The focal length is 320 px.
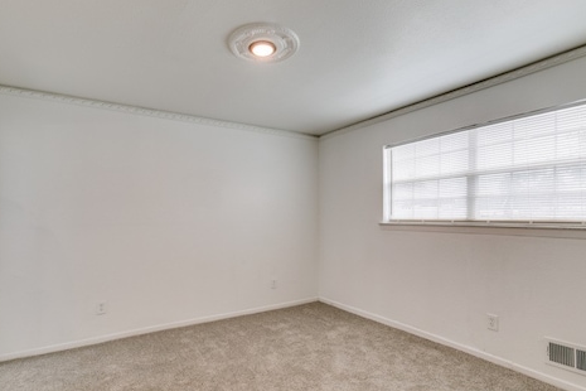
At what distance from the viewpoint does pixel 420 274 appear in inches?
131

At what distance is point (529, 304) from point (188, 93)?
3.32 metres

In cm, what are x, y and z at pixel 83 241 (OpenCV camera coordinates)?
(-201, 45, 295)

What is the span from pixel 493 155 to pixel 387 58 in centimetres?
129

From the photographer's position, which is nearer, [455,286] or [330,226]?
[455,286]

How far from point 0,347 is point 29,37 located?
97.6 inches

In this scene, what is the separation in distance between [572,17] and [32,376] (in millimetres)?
4311

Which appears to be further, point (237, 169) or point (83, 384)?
point (237, 169)

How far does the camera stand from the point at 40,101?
284 centimetres

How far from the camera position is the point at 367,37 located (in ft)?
7.06

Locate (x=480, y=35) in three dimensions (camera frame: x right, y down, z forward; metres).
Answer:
(1.16, -0.99, 2.18)

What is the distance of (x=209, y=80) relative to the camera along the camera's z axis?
2.71 m

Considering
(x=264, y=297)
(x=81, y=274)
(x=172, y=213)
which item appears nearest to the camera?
(x=81, y=274)

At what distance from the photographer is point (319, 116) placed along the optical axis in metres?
3.80

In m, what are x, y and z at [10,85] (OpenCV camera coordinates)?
(-2.42, -0.93, 2.69)

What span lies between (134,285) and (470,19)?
137 inches

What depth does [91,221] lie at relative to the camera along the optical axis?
300 centimetres

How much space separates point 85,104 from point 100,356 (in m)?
2.33

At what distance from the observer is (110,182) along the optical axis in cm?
311

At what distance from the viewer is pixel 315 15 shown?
1909 mm

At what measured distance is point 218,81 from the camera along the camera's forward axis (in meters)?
2.74

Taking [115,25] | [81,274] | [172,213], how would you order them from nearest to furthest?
[115,25] < [81,274] < [172,213]

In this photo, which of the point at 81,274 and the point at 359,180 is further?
the point at 359,180
